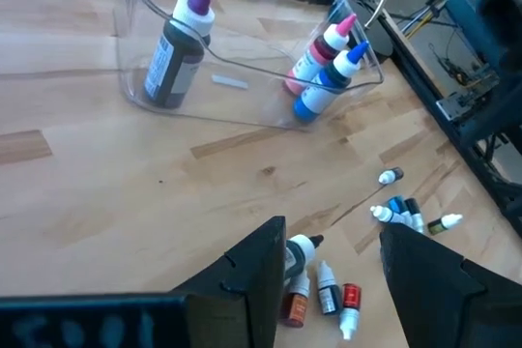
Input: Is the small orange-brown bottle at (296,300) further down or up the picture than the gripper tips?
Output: Down
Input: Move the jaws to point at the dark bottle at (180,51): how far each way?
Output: Left 11.6 centimetres, up 6.6 centimetres
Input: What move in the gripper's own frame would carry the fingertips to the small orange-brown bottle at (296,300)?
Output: Left 2.1 centimetres, down 13.6 centimetres, forward 12.2 centimetres
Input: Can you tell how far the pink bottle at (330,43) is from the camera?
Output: 37.0 centimetres
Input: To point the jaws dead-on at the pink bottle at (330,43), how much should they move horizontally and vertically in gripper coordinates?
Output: Right 1.5 centimetres, up 8.0 centimetres
